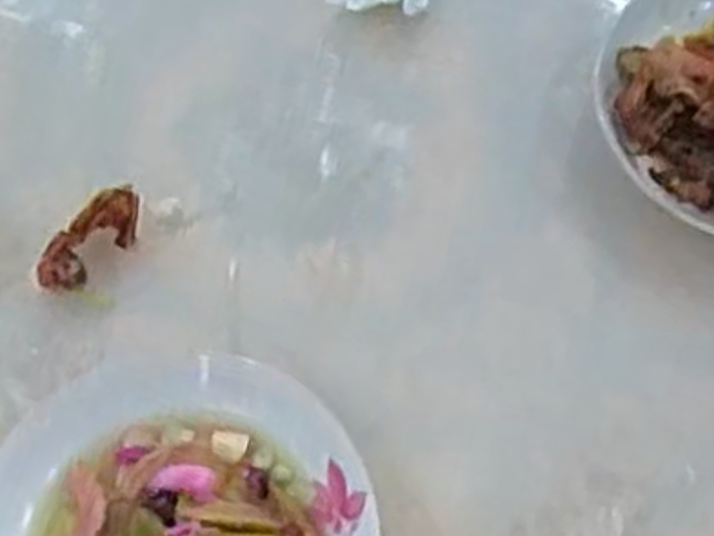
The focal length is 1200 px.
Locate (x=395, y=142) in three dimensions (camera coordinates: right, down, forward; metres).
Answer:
(0.020, -0.065, 0.619)

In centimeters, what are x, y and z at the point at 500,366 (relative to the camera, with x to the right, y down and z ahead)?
(6.8, 4.6, 56.7)

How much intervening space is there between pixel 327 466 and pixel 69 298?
0.155m

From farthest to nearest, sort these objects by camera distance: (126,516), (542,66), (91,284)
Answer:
(542,66) > (91,284) > (126,516)

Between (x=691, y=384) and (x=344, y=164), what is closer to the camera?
(x=691, y=384)

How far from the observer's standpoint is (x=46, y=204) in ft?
2.011

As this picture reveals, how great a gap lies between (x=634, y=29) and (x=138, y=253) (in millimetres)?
277

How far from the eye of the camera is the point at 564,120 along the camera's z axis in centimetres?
62.1

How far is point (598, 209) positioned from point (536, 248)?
0.039m

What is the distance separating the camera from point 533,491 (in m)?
0.537

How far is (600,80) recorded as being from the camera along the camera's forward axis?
60.0 centimetres

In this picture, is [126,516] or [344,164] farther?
[344,164]

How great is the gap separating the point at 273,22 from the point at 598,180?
19.5cm

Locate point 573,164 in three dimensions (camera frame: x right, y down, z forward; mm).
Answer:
(111, -53, 612)

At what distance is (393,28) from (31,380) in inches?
10.35

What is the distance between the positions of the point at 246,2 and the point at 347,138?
10.2 centimetres

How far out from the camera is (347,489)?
20.14 inches

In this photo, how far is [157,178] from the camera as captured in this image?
62.0 cm

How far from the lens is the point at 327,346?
0.568 m

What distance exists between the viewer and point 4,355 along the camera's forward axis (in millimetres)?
566

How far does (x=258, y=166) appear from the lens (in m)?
0.618

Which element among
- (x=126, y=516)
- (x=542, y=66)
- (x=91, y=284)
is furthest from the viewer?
(x=542, y=66)
